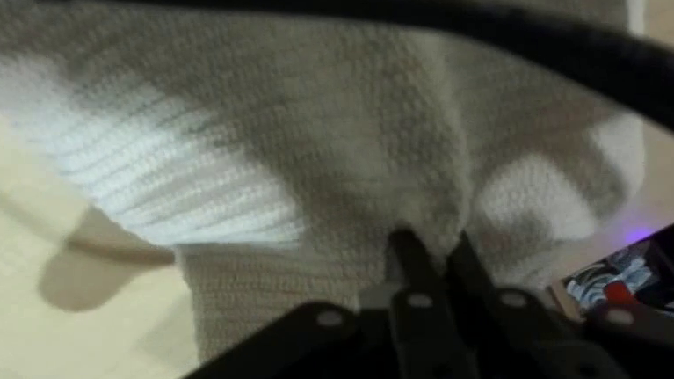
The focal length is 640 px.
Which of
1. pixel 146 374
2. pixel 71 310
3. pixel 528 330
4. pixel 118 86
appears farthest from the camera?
pixel 146 374

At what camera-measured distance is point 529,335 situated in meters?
0.116

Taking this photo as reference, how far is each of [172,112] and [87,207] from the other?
0.076 m

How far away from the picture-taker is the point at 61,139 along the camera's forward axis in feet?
0.544

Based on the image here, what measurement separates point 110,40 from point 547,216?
13.1 centimetres

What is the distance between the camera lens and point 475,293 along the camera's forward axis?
0.451 feet

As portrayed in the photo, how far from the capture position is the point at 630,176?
19.7cm

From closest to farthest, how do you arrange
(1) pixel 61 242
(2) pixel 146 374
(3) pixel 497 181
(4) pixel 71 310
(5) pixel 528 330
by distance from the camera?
1. (5) pixel 528 330
2. (3) pixel 497 181
3. (1) pixel 61 242
4. (4) pixel 71 310
5. (2) pixel 146 374

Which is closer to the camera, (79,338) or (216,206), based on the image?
(216,206)

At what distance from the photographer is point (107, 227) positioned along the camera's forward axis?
230mm

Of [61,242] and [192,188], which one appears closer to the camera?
[192,188]

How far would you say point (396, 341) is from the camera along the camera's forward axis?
0.109 metres

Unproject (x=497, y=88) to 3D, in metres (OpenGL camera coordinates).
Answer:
(0.045, 0.028, -0.182)

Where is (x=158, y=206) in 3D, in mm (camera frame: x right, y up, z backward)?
(-49, -5, -176)

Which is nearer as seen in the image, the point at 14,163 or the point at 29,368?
the point at 14,163

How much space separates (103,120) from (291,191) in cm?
5.2

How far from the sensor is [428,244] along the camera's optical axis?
17.3 centimetres

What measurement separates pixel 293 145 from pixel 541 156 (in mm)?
74

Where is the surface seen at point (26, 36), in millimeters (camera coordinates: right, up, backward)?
(-73, 36, -151)

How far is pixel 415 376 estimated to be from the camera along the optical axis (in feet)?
0.314

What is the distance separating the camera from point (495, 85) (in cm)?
18.1

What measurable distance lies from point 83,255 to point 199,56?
0.371 ft

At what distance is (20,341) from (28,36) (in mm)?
160
